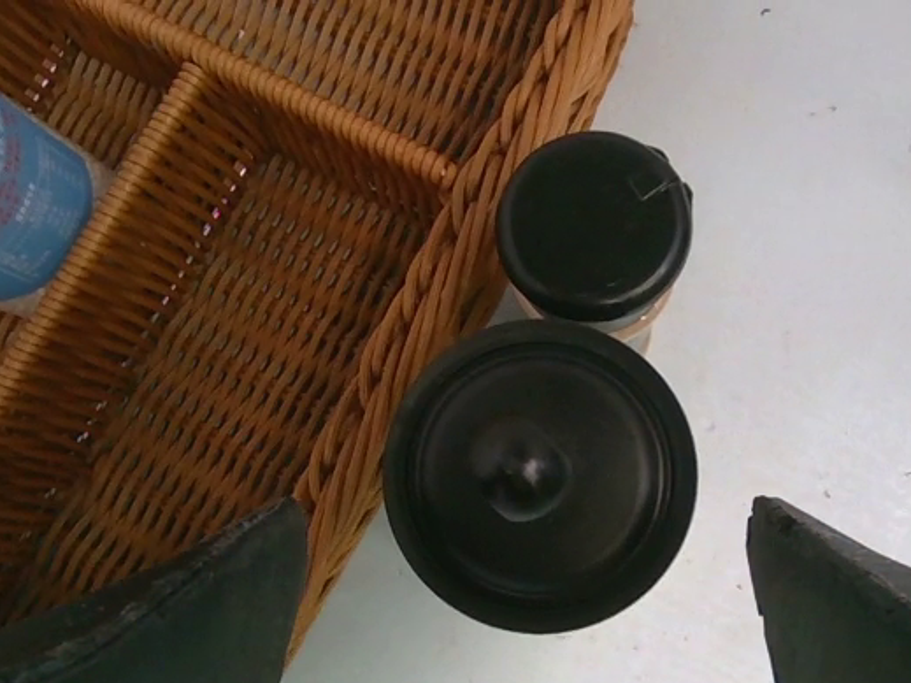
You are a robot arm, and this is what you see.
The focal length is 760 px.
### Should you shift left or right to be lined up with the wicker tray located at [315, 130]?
left

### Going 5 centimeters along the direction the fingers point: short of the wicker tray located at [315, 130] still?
Yes

